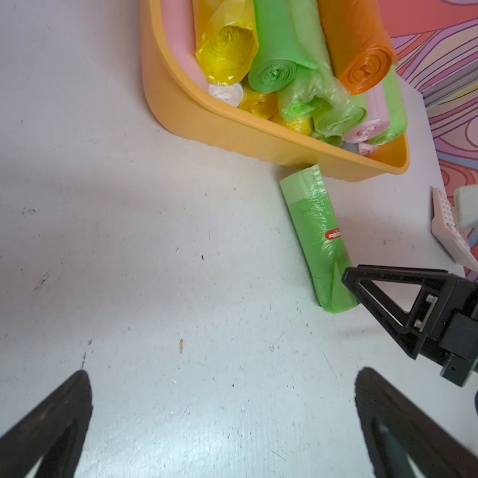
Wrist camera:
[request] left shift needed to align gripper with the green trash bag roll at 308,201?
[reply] No
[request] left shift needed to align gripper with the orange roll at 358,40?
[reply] No
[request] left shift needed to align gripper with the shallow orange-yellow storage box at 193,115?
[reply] Yes
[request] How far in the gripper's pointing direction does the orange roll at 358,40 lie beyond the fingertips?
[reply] 19.6 centimeters
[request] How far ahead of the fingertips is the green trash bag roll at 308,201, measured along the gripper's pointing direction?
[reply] 20.2 centimeters
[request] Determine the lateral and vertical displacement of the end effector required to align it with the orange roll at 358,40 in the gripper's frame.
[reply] Right 11.2 centimeters / up 12.2 centimeters
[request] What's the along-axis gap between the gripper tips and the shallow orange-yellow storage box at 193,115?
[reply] 15.3 centimeters
